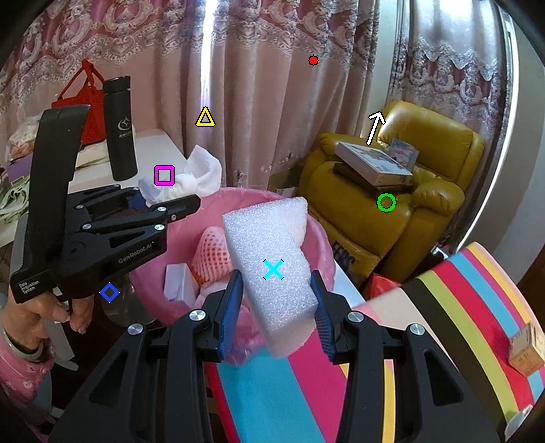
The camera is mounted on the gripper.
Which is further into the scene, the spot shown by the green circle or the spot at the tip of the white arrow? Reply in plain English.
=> Depth comparison of the spot shown by the green circle and the spot at the tip of the white arrow: the farther is the spot at the tip of the white arrow.
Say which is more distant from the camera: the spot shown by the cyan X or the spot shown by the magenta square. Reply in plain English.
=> Checking the spot shown by the cyan X against the spot shown by the magenta square, the farther from the camera turns out to be the spot shown by the magenta square.
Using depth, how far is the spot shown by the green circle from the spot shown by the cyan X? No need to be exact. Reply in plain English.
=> The real-world distance between the spot shown by the green circle and the spot shown by the cyan X is approximately 92 cm.
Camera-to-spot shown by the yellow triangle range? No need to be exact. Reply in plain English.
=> Measured from the camera, the spot shown by the yellow triangle is 78 cm away.
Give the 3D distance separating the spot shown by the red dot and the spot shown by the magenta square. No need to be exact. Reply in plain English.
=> Measured in 3D, the distance from the spot shown by the red dot to the spot shown by the magenta square is 107 cm.
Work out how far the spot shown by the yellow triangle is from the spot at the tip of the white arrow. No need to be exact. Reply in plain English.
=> From the spot shown by the yellow triangle to the spot at the tip of the white arrow it is 138 cm.
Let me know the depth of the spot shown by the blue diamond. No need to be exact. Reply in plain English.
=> The spot shown by the blue diamond appears at a camera distance of 82 cm.
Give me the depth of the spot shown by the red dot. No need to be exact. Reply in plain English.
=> The spot shown by the red dot sits 91 cm from the camera.
